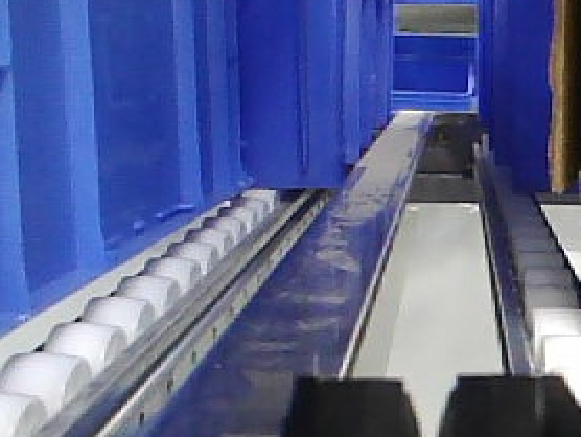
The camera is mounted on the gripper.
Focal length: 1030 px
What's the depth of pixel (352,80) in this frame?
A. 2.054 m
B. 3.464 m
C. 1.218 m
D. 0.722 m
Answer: D. 0.722 m
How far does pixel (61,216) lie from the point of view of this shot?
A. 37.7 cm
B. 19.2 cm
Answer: A. 37.7 cm
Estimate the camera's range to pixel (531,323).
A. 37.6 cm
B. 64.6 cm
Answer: A. 37.6 cm
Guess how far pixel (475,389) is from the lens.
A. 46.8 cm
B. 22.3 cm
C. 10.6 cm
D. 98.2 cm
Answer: C. 10.6 cm
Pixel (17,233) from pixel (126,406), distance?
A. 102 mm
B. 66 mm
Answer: B. 66 mm
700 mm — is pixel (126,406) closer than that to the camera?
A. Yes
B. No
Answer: A. Yes
